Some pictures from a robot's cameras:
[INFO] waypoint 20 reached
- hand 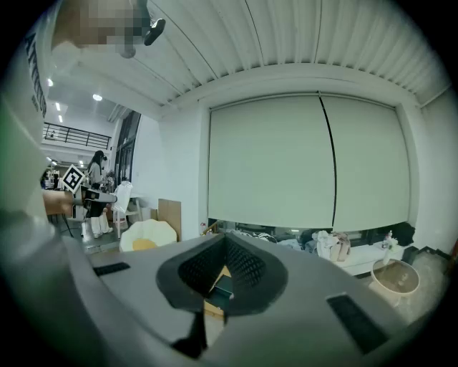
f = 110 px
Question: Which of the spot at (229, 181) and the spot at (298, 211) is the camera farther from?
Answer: The spot at (229, 181).

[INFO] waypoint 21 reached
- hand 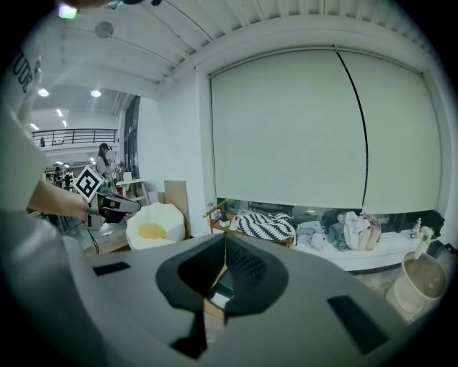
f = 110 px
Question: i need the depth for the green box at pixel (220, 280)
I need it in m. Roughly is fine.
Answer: Around 0.5 m.

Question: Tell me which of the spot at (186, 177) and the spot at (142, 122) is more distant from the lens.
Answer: The spot at (142, 122).

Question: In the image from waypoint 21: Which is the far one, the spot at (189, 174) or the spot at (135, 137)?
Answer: The spot at (135, 137).

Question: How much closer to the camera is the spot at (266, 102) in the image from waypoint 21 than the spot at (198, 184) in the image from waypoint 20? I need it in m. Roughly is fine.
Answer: 0.5 m.

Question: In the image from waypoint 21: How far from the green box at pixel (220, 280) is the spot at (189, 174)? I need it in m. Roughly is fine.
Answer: Around 1.2 m.

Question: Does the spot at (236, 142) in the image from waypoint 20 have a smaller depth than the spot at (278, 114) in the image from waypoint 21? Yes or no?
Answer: No.

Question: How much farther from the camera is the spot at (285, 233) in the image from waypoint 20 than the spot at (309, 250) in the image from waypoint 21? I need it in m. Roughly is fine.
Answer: 0.8 m.

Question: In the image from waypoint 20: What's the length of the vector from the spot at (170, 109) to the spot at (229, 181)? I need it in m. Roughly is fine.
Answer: Around 1.9 m.

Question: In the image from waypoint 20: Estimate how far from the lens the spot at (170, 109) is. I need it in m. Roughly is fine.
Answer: Around 1.8 m.

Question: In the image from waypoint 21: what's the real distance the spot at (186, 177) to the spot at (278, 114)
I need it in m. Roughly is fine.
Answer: Around 1.4 m.

